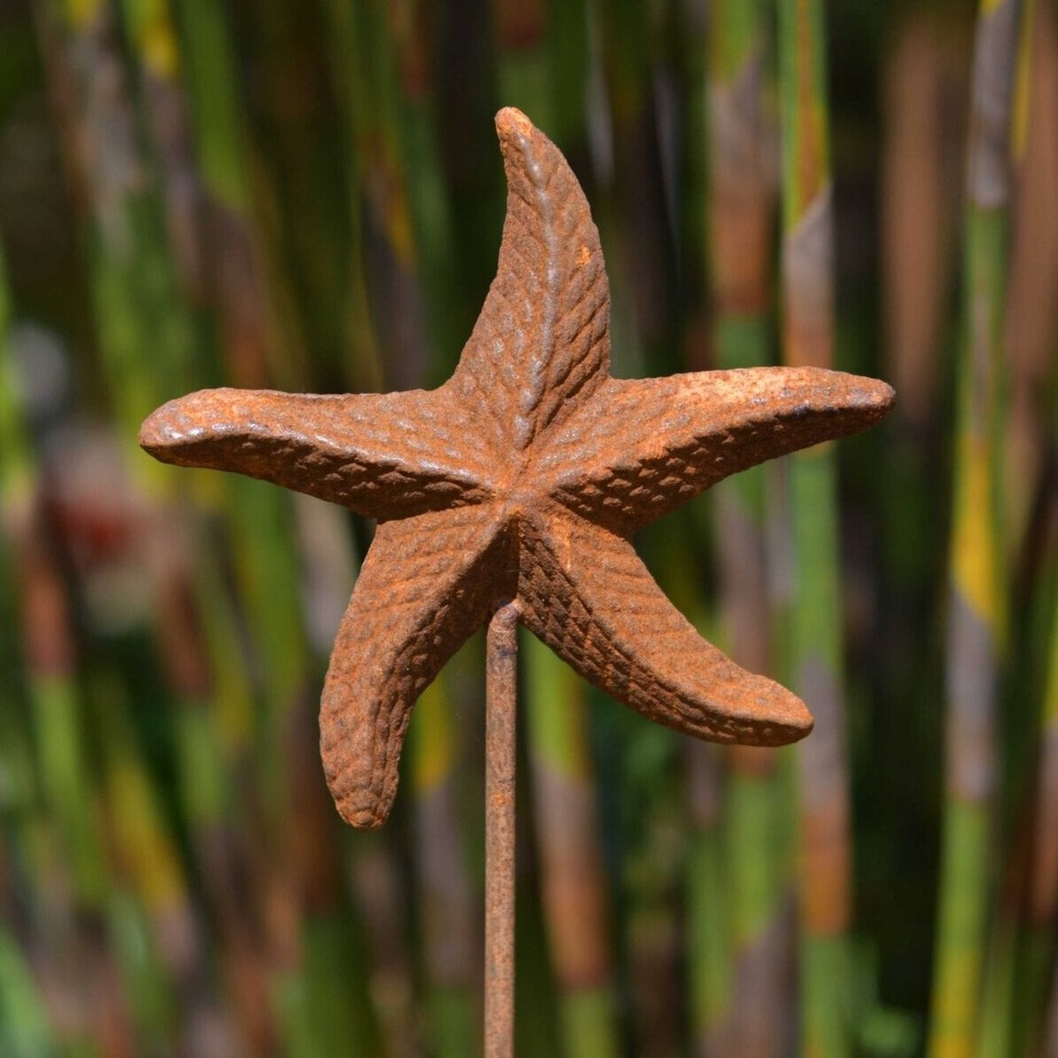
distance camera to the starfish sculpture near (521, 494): 13 inches
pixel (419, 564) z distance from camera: 13 inches
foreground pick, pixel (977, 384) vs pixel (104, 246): pixel (977, 384)
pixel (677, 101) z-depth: 19 inches
